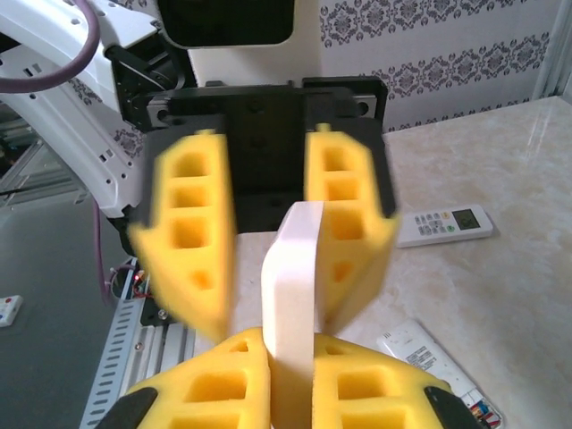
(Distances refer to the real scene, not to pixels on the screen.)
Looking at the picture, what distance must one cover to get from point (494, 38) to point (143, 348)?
81.2 cm

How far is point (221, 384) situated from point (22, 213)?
891 mm

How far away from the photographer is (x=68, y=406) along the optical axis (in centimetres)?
42.2

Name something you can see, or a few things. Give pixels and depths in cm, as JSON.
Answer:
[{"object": "white slab", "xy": [293, 295], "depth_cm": 6.9}]

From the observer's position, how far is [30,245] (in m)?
0.669

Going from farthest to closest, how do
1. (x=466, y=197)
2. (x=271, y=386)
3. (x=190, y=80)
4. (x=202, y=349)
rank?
(x=466, y=197) > (x=202, y=349) > (x=190, y=80) > (x=271, y=386)

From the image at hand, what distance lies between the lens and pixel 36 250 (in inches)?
25.73

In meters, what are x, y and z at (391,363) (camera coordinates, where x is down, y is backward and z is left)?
(0.030, -0.072, -0.022)

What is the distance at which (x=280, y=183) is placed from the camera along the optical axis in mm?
157

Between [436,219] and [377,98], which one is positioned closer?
[377,98]

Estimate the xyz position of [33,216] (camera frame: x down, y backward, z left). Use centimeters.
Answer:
(-0.3, -74.0, 53.8)

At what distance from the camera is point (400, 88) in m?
0.722

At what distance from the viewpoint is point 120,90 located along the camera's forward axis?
0.811ft

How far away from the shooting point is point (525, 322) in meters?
0.387

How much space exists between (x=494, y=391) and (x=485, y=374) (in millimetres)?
17

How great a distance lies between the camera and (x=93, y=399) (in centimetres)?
42.0

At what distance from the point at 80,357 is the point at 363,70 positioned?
2.226 feet

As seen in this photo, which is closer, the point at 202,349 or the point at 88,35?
the point at 88,35
